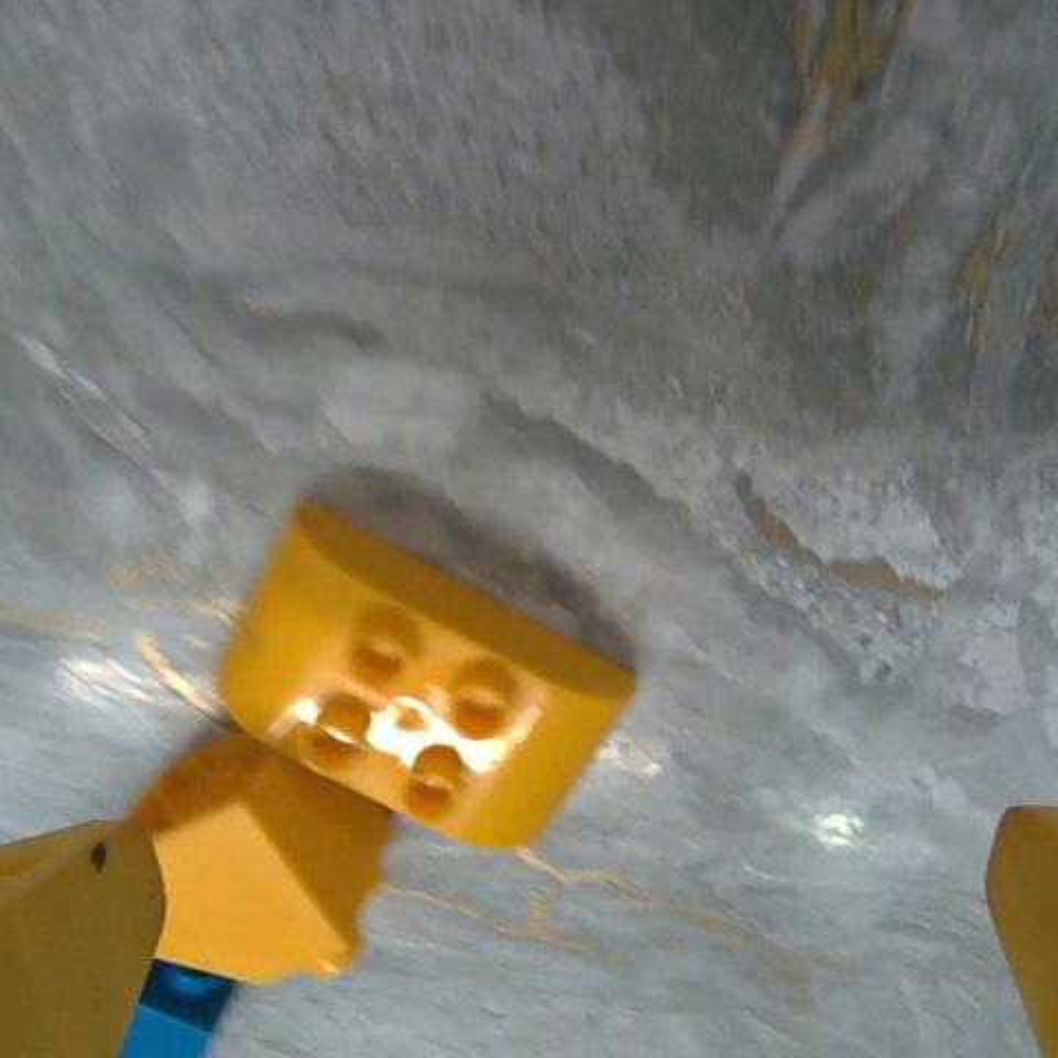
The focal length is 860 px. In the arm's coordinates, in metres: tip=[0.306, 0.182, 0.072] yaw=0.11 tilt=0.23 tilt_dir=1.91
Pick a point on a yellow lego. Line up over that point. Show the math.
Yellow lego: pixel (422, 697)
Spot straight below the gripper: (588, 708)
Gap right in the image ~ -0.025 m
Gap up in the image ~ 0.005 m
Image right, in the arm's axes = (cos(yaw), sin(yaw)) = (cos(0.11), sin(0.11)) = (0.994, 0.110)
Image up, in the arm's axes = (-sin(yaw), cos(yaw)) = (-0.110, 0.994)
Move = gap right * image right + gap up * image up = -0.025 * (0.994, 0.110) + 0.005 * (-0.110, 0.994) = (-0.025, 0.002) m
Goal = tip + move = (0.306, 0.182) + (-0.025, 0.002) = (0.281, 0.184) m
Length of the move = sqrt((-0.025)**2 + 0.002**2) = 0.025 m
Already lined up (within 0.02 m)? 0.025 >= 0.02, so no
